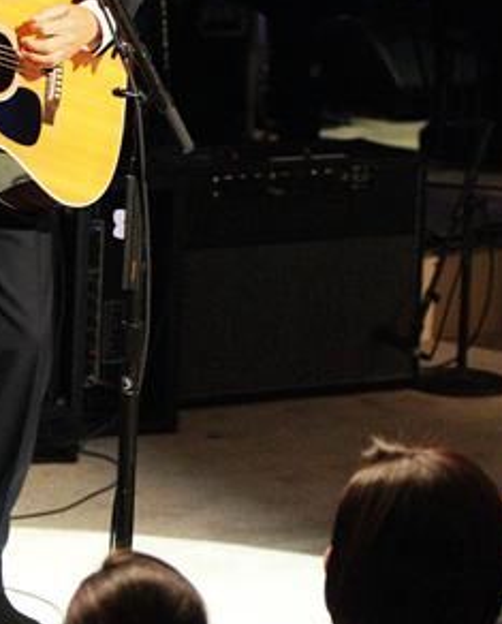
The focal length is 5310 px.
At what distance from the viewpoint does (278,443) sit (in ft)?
43.0

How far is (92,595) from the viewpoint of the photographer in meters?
5.82

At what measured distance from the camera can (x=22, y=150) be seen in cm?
952

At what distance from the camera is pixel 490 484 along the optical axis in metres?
6.14

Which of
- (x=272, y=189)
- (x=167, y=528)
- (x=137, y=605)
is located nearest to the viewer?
(x=137, y=605)

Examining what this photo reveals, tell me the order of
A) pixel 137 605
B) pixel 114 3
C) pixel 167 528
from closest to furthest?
pixel 137 605
pixel 114 3
pixel 167 528

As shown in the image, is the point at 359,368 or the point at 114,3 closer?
the point at 114,3

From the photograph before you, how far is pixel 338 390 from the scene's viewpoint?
14.0 metres

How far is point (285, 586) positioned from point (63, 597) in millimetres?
480

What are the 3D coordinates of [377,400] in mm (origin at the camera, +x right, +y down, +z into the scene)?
(331, 233, 13947)

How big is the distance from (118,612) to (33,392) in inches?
161

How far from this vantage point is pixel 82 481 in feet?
40.5

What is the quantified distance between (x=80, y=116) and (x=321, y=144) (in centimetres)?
432

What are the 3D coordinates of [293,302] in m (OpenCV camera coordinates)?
(0.11, -0.03, 13.83)

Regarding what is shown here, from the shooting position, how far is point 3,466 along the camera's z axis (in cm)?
994

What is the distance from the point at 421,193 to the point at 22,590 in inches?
144

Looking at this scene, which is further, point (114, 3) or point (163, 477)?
point (163, 477)

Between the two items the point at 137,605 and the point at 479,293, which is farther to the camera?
the point at 479,293

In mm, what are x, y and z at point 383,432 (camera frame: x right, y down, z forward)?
(333, 303, 13353)

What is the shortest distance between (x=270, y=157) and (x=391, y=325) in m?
0.71

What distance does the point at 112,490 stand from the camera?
40.2 feet

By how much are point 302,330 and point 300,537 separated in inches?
92.0

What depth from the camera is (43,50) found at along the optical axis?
942 centimetres
